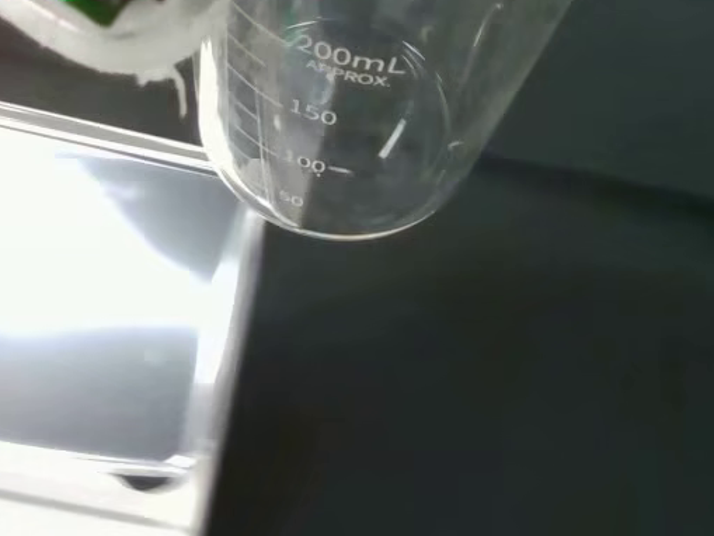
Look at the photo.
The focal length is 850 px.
Find the distance between the point at (432, 258) and the camera. (Unit: inches) Use a full sentence.
Answer: The range from the camera to the point at (432, 258) is 18.4in.
Given the point at (704, 472) and the point at (236, 494), return the one closer to the camera. Use a full sentence.
Answer: Between the point at (704, 472) and the point at (236, 494), the one more in the foreground is the point at (236, 494).
In this image, is the point at (364, 437) over 20in away from the camera? Write 1 for yes and 0 for no.
Answer: 0
